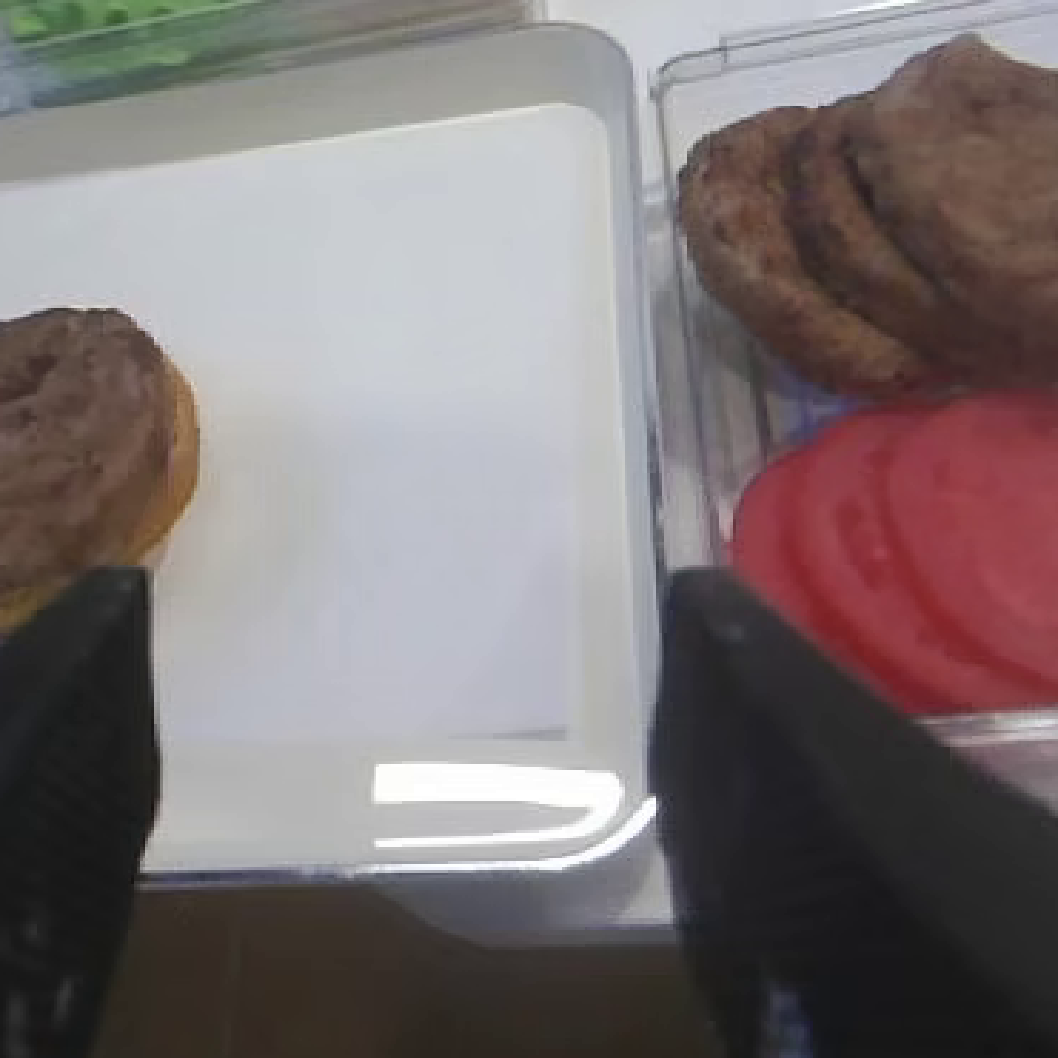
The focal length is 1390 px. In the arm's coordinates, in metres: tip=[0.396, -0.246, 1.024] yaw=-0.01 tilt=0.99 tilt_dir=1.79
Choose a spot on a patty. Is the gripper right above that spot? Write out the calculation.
Patty: at (734, 178)
Spot straight below the gripper: (719, 1029)
Error right in the image ≈ 0.031 m
Error up in the image ≈ 0.182 m
Image right, in the arm's axes = (cos(yaw), sin(yaw)) = (cos(-0.01), sin(-0.01)) = (1.000, -0.010)
Image up, in the arm's axes = (-sin(yaw), cos(yaw)) = (0.010, 1.000)
Move = error right * image right + error up * image up = 0.031 * (1.000, -0.010) + 0.182 * (0.010, 1.000) = (0.033, 0.182) m
Goal = tip + move = (0.396, -0.246) + (0.033, 0.182) = (0.429, -0.064) m
Distance to move = sqrt(0.033^2 + 0.182^2) = 0.185 m
Lined up (within 0.02 m)? 0.185 >= 0.02, so no
